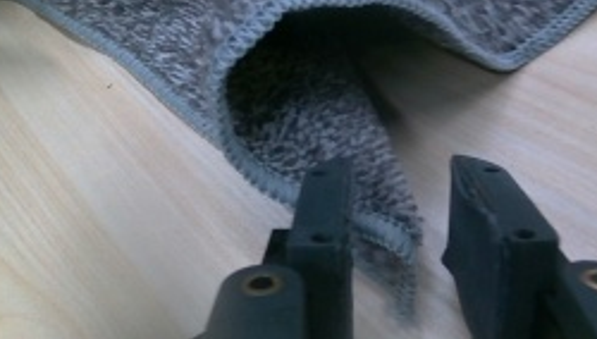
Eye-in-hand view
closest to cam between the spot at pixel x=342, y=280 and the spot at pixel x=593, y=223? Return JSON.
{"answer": "spot at pixel x=342, y=280"}
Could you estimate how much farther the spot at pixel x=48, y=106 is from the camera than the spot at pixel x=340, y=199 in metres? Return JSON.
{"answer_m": 0.112}
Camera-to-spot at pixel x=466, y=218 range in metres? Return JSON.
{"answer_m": 0.086}
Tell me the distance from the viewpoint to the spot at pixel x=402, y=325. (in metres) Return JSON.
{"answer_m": 0.116}
